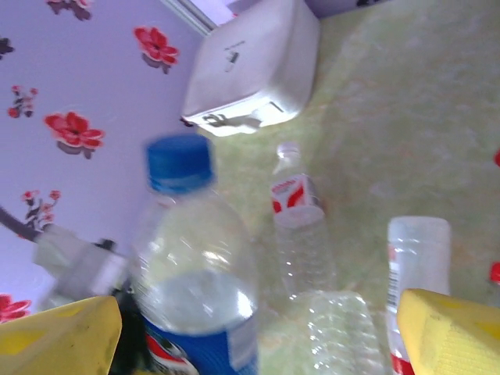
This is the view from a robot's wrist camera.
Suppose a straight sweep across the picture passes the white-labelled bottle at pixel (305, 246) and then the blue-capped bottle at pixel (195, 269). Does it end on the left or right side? Left.
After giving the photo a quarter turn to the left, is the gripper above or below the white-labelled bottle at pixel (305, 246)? Below.
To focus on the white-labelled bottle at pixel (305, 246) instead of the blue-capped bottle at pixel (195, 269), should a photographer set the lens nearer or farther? Farther.
